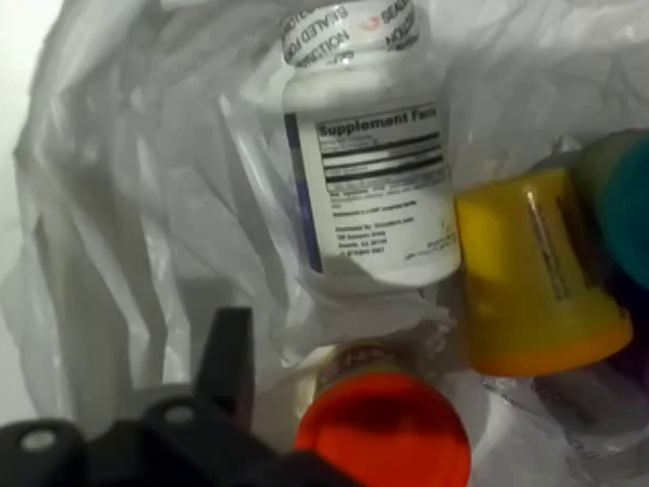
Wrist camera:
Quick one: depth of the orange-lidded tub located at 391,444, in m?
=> 0.226
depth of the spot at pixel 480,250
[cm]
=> 23.7
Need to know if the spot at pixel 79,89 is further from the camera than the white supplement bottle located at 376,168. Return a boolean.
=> false
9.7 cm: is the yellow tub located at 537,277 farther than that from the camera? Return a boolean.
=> true
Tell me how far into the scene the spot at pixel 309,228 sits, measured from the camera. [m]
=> 0.231
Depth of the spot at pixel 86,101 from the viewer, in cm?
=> 17.3
